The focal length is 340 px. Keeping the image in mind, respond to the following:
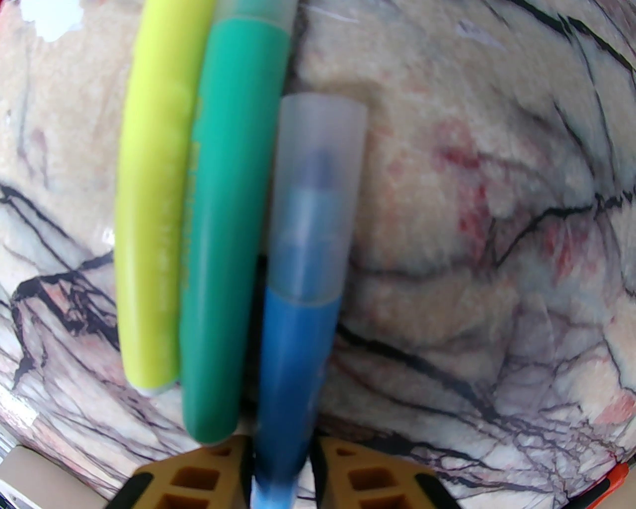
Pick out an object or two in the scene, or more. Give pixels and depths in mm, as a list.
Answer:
- blue pen (292, 358): 63 mm
- green pen (227, 223): 56 mm
- yellow pen (149, 223): 56 mm

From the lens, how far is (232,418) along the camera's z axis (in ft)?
0.25

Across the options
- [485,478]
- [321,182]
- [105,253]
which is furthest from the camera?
[485,478]

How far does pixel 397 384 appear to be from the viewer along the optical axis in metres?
0.08

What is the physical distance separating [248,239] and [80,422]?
0.12m

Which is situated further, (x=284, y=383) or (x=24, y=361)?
(x=24, y=361)

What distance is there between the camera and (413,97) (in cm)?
5.7

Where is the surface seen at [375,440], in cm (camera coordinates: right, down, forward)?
(2.7, 5.6, 8.8)

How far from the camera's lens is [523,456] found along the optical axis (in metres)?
0.09

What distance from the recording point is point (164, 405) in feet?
0.30

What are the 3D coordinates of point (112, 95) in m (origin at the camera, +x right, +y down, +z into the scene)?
(-0.040, -0.037, 0.062)

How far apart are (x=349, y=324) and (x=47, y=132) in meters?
0.09

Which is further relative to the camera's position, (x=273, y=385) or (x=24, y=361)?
(x=24, y=361)

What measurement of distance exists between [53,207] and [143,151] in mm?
44

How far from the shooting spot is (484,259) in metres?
0.07

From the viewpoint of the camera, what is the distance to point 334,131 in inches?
2.00

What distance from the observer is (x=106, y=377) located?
91 mm

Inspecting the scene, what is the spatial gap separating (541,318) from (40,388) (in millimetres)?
181
